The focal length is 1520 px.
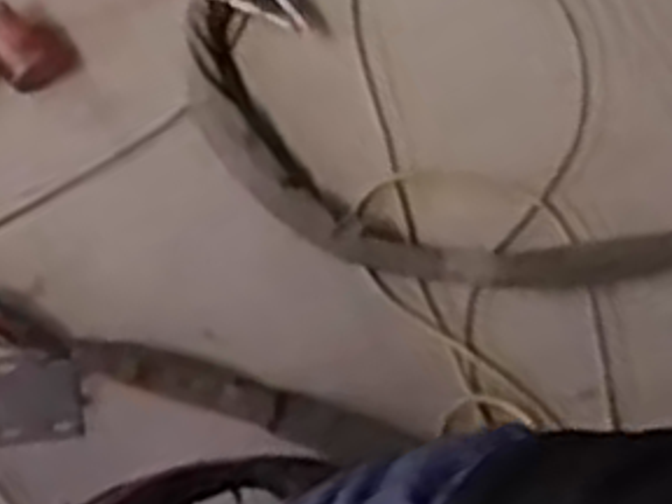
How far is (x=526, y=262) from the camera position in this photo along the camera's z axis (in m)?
1.854

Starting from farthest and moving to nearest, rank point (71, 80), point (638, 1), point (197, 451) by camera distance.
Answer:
point (638, 1)
point (71, 80)
point (197, 451)

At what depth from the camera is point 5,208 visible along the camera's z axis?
1.802 m

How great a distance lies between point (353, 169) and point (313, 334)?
0.856ft

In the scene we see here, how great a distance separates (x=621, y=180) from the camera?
1.951 meters

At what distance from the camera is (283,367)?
1.735 m

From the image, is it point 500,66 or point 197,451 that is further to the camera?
point 500,66

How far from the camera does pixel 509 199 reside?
188.1 centimetres

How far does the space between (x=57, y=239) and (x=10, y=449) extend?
0.900 feet

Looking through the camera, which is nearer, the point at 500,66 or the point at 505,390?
the point at 505,390

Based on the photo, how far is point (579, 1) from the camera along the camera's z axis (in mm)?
2063

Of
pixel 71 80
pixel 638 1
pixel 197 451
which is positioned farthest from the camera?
pixel 638 1

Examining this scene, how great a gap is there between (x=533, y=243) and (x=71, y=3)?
64.9 cm

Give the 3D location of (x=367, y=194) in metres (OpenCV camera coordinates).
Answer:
(0.038, -0.069, 1.840)

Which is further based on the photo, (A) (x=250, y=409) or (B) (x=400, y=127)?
(B) (x=400, y=127)

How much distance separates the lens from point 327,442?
171.6 cm

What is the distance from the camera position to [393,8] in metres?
1.993

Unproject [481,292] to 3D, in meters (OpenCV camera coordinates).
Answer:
(0.174, 0.049, 1.831)

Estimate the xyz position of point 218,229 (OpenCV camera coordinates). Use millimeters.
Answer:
(-140, -26, 1800)

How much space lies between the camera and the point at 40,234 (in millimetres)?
1799

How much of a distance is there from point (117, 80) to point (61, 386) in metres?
0.411

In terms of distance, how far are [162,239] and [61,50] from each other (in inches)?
11.13

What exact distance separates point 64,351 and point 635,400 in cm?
68.8
